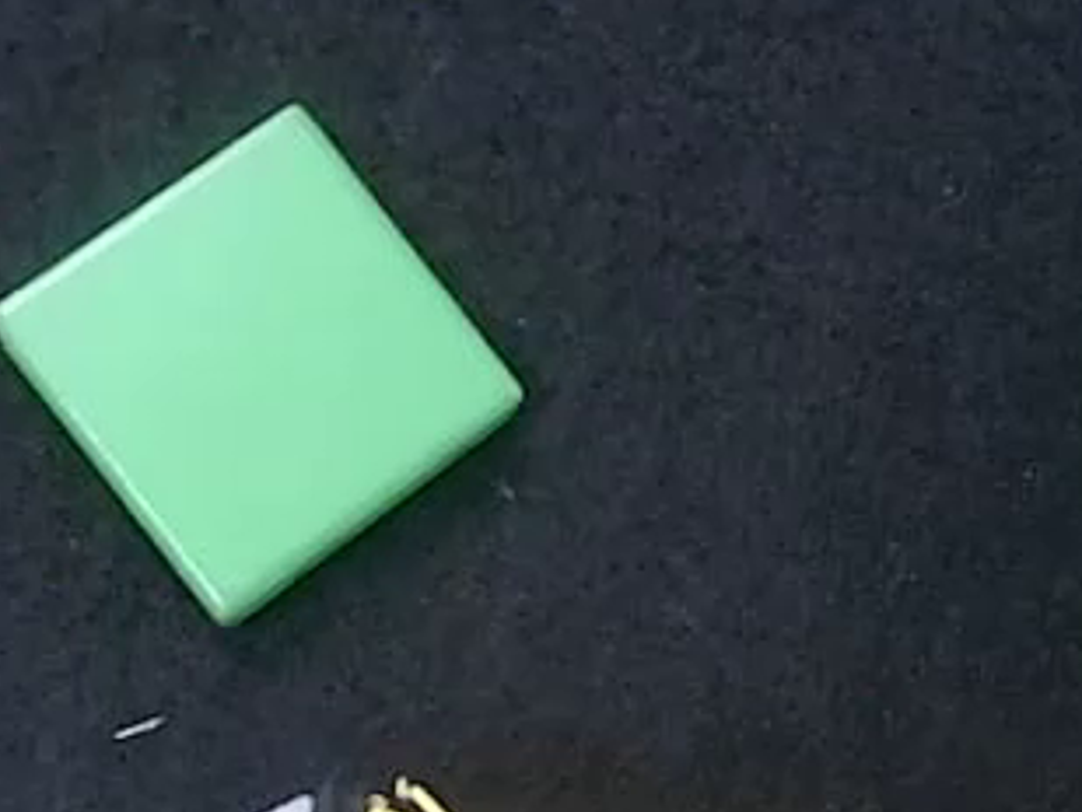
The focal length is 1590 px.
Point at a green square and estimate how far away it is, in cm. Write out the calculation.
Pixel: (257, 365)
Edges: (139, 207), (378, 517)
Apparent size = sqrt((378 - 139)**2 + (517 - 207)**2) = 391 px
True size ~ 3.5 cm
Depth = focal length * true size / apparent size = 1590 * 3.5 / 391 = 14.2 cm
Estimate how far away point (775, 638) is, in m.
0.15
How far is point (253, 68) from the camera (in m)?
0.15
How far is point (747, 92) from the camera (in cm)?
15.9
